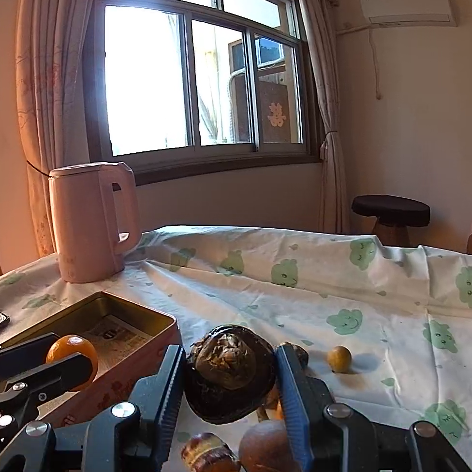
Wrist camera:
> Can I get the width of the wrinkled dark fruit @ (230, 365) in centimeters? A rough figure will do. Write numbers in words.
Three centimetres.
